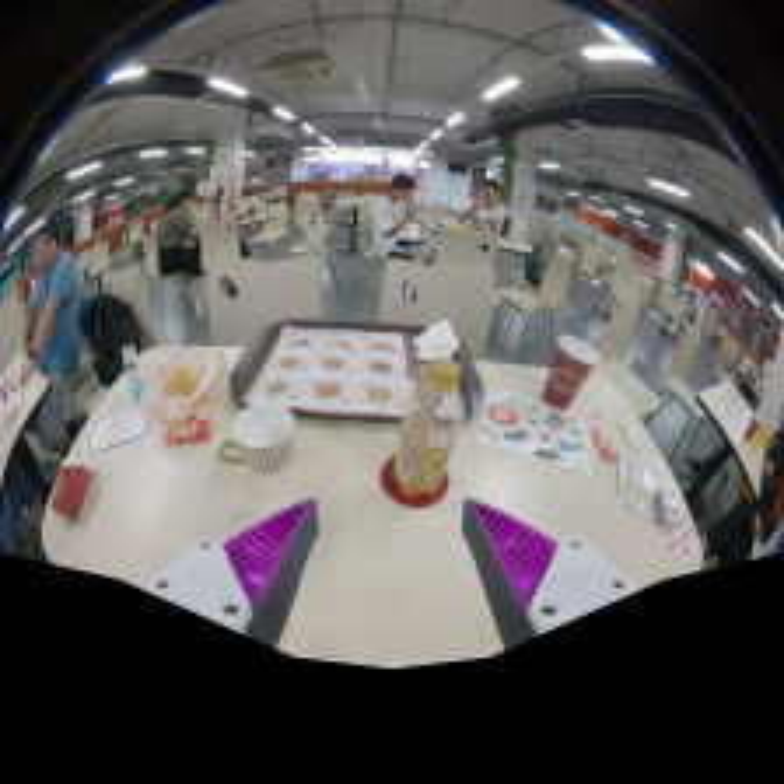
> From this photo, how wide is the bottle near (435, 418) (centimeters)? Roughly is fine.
5 cm.
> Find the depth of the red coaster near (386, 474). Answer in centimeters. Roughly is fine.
39 cm.
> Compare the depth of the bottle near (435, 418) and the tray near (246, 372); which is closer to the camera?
The bottle.
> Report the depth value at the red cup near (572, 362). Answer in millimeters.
466 mm.
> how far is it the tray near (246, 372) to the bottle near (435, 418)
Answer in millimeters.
372 mm.
